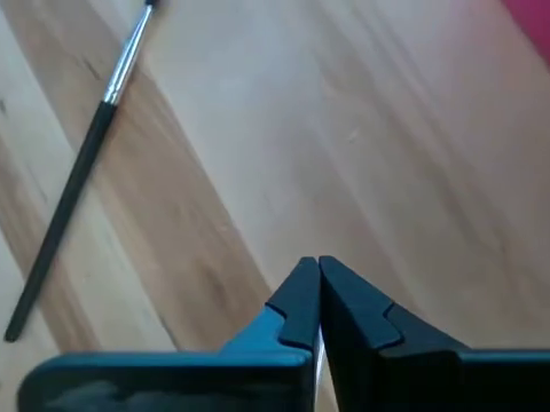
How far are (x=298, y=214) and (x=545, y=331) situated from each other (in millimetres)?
95

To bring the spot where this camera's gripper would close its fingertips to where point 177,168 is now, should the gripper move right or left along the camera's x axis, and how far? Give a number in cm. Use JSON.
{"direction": "left", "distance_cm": 5.2}

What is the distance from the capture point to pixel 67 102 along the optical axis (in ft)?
0.50

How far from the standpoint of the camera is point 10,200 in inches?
6.09

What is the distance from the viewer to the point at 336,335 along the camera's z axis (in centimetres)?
8.0

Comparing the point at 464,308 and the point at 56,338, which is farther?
the point at 56,338

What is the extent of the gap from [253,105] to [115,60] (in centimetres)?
6.0

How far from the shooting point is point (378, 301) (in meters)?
0.07

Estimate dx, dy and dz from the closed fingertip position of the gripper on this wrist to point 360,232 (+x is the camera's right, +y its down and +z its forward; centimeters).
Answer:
(1.7, -0.9, 2.6)

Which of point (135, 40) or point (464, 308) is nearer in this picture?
point (464, 308)

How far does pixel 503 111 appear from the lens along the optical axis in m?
0.13

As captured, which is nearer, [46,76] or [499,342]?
[499,342]

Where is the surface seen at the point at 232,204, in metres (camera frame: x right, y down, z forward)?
(-0.016, -0.001, 0.141)

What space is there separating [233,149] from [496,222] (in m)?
0.10

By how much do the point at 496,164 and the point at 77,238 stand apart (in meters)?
0.16

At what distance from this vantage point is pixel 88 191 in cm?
15.0

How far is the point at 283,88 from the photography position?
0.14m

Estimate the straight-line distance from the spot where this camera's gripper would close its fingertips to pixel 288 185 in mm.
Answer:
41

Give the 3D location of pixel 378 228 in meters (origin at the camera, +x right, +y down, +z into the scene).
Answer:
(0.038, 0.008, 0.133)

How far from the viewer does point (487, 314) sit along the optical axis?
0.13 m

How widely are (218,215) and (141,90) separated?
59 millimetres

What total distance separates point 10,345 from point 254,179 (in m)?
0.12

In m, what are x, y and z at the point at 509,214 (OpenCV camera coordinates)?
(0.083, 0.003, 0.127)

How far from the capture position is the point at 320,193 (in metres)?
0.14

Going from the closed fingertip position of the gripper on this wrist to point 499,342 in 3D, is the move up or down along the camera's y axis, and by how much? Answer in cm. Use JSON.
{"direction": "down", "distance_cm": 3.0}
